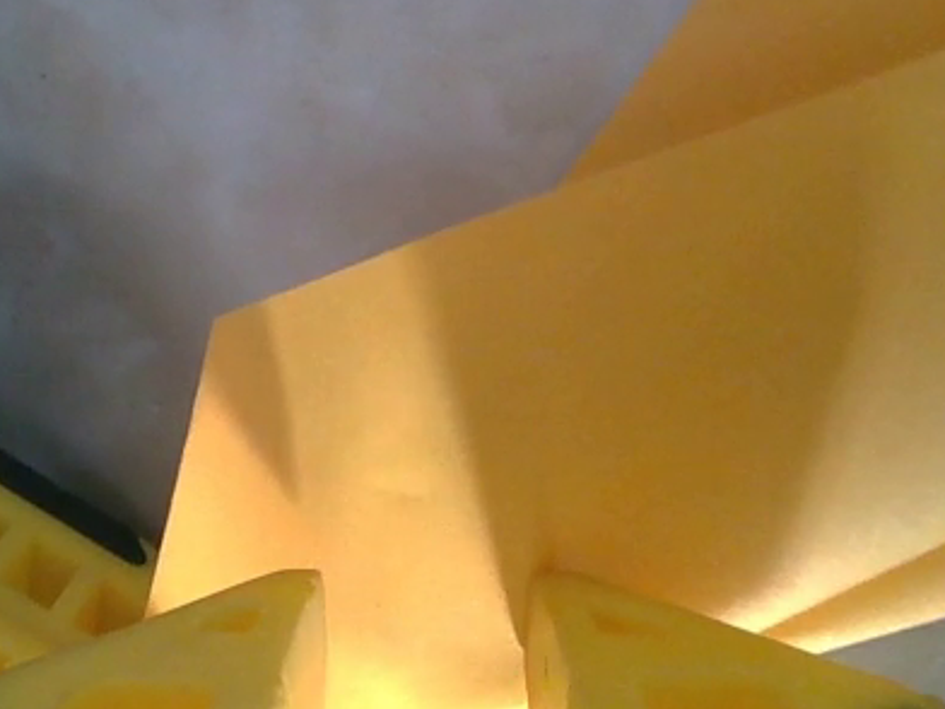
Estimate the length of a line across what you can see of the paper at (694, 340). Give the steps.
Physical span ≈ 4.3 cm
Opposite edges: (627, 167), (801, 612)
Span in pixels = √((801 − 627)² + (612 − 167)²) = 478 px
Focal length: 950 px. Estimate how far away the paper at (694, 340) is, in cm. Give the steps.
Depth = focal length × physical span / span in pixels = 950 × 4.3 / 478 = 8.5 cm
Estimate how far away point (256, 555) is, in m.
0.103
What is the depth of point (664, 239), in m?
0.085
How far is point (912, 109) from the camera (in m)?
0.076
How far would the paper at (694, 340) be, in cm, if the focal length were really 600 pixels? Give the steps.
Depth = focal length × physical span / span in pixels = 600 × 4.3 / 478 = 5.4 cm
